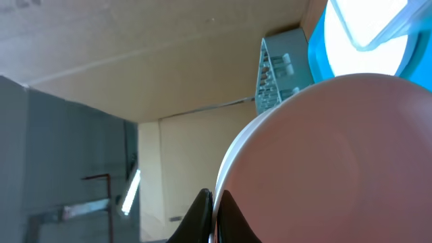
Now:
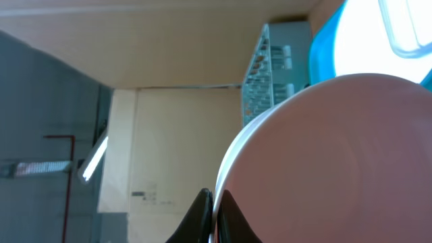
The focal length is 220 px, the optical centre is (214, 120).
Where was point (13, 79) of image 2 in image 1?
[51, 132]
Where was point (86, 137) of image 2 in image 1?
[120, 173]
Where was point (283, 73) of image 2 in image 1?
[287, 80]
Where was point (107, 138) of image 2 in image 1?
[139, 170]
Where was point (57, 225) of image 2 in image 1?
out of view
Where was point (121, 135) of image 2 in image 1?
[151, 165]
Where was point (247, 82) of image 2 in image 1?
[259, 93]
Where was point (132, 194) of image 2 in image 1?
[170, 220]
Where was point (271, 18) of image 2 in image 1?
[267, 32]
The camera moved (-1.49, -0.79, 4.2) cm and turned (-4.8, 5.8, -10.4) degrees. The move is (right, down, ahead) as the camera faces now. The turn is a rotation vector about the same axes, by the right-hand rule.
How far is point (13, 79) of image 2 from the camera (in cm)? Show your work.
In image 1: (51, 132)
Lens distortion: small
Corrected for the turn = (51, 132) rotated by (4.8, -5.8, 10.4) degrees = (15, 79)
Disparity in x = 15 − 13 = 2 px, too small to triangulate
Estimated depth ≈ 221.2 cm
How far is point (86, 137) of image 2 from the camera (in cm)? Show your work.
In image 1: (120, 173)
Lens distortion: small
Corrected for the turn = (120, 173) rotated by (4.8, -5.8, 10.4) degrees = (87, 136)
Disparity in x = 87 − 86 = 1 px, too small to triangulate
Estimated depth ≈ 270.0 cm
